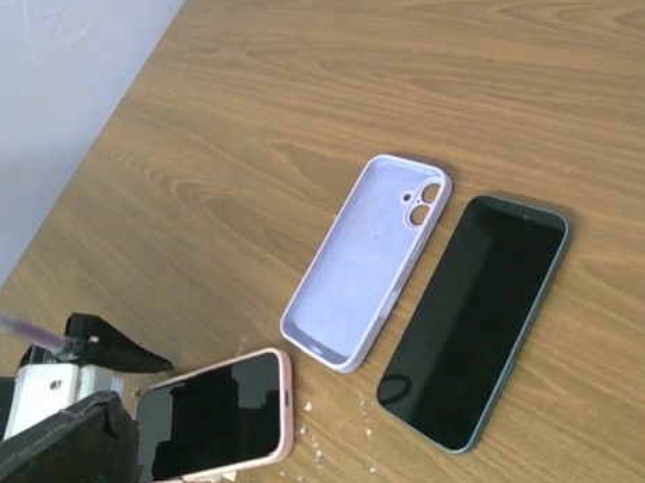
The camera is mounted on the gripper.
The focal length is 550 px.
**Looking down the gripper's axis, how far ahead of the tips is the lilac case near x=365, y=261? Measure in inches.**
About 10.3 in

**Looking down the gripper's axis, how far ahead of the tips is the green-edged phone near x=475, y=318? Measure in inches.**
About 7.5 in

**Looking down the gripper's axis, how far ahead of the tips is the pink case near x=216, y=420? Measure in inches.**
About 8.5 in

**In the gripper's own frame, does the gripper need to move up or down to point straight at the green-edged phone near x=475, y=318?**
Down

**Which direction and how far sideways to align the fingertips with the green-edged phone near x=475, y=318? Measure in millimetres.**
47 mm right

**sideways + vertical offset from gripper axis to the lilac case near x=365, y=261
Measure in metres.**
0.019 m left, 0.115 m down

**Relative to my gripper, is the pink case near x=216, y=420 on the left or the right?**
Left

